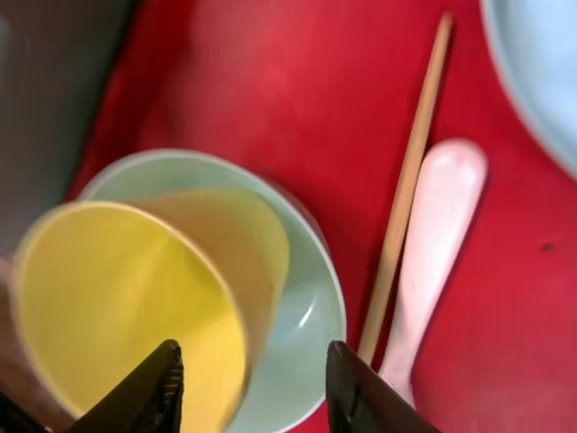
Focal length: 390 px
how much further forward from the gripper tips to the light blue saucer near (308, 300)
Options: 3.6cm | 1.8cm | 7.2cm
7.2cm
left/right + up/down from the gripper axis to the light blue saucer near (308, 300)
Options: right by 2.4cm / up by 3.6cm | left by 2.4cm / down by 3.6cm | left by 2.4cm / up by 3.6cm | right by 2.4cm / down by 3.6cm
right by 2.4cm / down by 3.6cm
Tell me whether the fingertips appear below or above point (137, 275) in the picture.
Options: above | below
below
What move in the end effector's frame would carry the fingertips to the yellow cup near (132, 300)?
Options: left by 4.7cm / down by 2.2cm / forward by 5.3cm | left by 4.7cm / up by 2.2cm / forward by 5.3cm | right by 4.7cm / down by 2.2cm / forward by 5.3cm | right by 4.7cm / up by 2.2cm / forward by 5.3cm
left by 4.7cm / down by 2.2cm / forward by 5.3cm
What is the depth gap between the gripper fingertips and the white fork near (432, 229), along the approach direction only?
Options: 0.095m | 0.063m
0.063m
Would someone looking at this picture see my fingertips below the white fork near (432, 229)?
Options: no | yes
yes
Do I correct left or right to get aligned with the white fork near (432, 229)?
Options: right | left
right
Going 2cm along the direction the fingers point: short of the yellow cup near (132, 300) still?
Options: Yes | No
Yes
